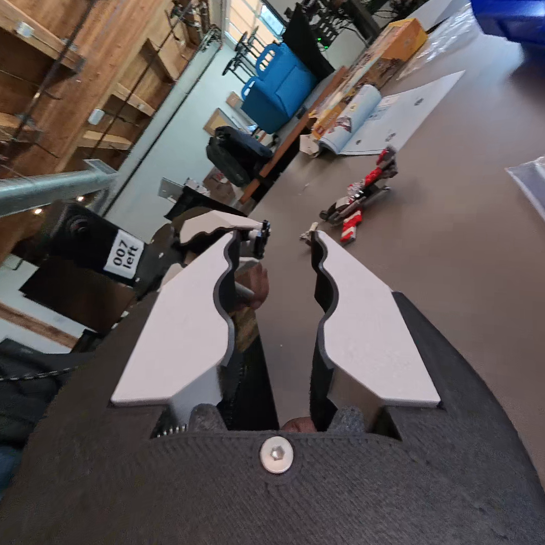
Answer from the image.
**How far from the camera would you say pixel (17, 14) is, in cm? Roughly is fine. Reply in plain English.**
Pixel (17, 14) sits 264 cm from the camera.

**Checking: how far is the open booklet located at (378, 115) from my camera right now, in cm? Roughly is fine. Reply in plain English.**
The range from the camera to the open booklet located at (378, 115) is 48 cm.

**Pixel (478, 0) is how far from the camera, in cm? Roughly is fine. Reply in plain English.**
The estimated depth of pixel (478, 0) from the camera is 28 cm.

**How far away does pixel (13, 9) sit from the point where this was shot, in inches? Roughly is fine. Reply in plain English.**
From where the picture was taken, pixel (13, 9) is about 101 in away.

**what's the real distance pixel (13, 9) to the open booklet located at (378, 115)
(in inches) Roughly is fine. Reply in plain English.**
Straight-line distance, pixel (13, 9) to the open booklet located at (378, 115): 158 in.

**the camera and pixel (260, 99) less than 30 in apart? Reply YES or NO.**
NO

